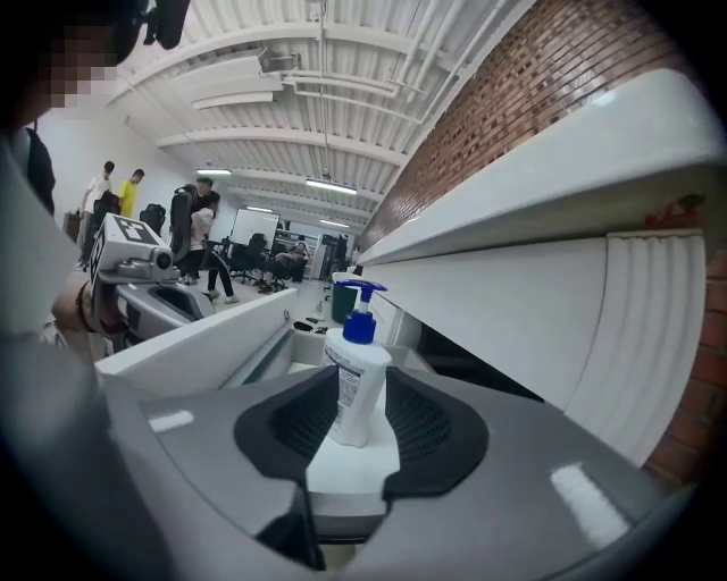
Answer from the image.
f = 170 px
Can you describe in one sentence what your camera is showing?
A gripper with black pads is around a white pump bottle with a blue top, above an open white drawer, in a large room with a brick wall and several people in the background.
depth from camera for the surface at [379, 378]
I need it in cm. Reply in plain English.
Roughly 13.8 cm.
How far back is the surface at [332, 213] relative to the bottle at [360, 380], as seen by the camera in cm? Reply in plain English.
436.7 cm more distance.
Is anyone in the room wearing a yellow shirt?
Yes, one person is.
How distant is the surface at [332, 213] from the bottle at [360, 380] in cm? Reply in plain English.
Looks like 493.8 cm.
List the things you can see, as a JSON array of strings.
["pump bottle", "gripper", "open drawer", "people", "office chairs", "brick wall", "ceiling lights", "ceiling pipes"]
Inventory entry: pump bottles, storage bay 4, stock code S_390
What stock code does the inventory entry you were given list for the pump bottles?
S_390
